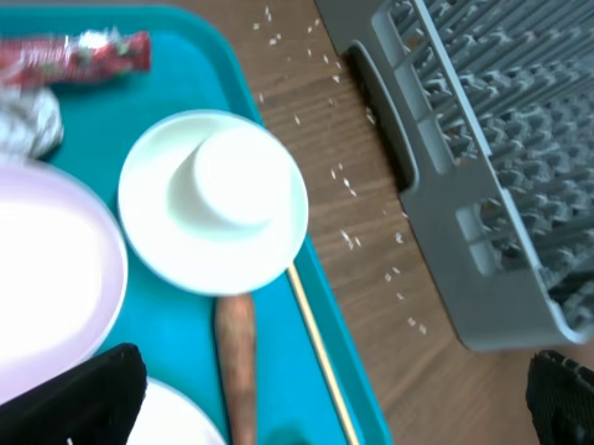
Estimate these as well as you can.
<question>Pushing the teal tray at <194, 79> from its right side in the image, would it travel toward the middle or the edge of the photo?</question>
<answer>the edge</answer>
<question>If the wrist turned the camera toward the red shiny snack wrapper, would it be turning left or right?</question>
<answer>left</answer>
